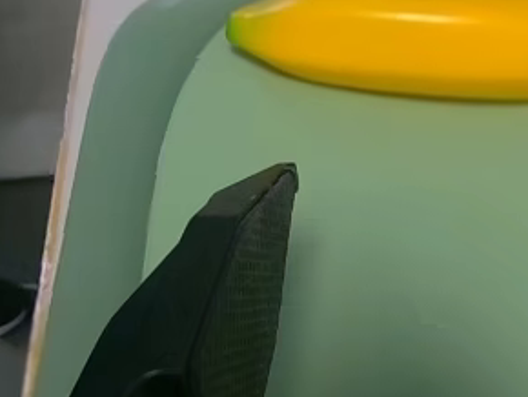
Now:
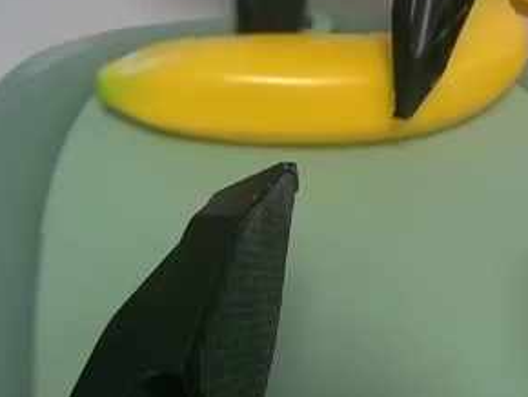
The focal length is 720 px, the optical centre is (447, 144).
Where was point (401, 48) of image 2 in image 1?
moved
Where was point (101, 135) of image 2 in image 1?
[224, 74]
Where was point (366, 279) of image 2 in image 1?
[482, 239]
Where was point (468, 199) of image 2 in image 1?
out of view
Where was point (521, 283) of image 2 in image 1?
out of view
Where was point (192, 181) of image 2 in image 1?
[310, 124]
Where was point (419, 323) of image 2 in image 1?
out of view
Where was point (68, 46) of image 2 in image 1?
out of view
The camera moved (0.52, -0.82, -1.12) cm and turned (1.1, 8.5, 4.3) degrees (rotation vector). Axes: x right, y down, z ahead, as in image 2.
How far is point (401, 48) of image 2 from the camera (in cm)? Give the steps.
In image 1: it moved, so can't triangulate
Depth ≈ 22.0 cm
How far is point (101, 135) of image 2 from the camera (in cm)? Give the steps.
In image 1: (224, 74)
Lens distortion: small
Corrected for the turn = (224, 74) rotated by (-1.1, -8.5, -4.3) degrees = (96, 106)
Shift in y = 106 - 135 = -29 px
Pixels from centre = 106 - 144 = -38 px
Depth = (focal length × move down - pixels from centre × move ahead) / shift = (720 × (-0.82) - (-38) × (-1.12)) / (-29) = (-590.4 - 42.56) / (-29) = -632.96 / (-29) = 21.8 cm
